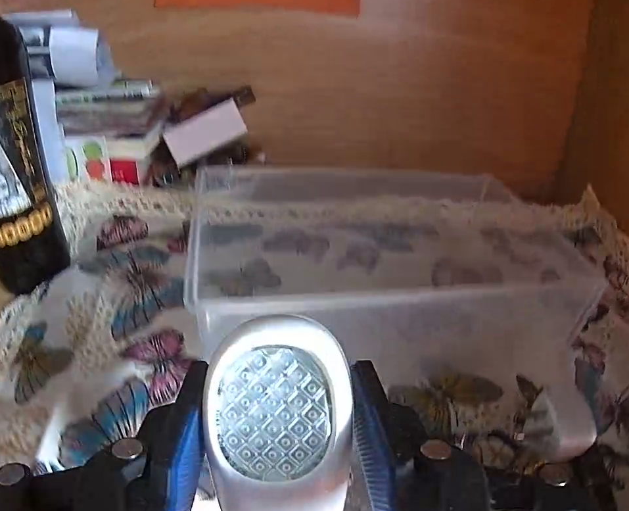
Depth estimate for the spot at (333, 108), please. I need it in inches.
16.3 inches, roughly.

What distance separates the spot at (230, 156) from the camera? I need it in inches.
Depth: 14.5 inches.

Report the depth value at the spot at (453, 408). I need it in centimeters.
That's 21.1 centimeters.

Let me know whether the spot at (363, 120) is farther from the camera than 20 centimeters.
yes

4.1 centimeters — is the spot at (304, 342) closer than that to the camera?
no

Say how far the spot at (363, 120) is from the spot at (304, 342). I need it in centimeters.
That's roughly 37.0 centimeters.

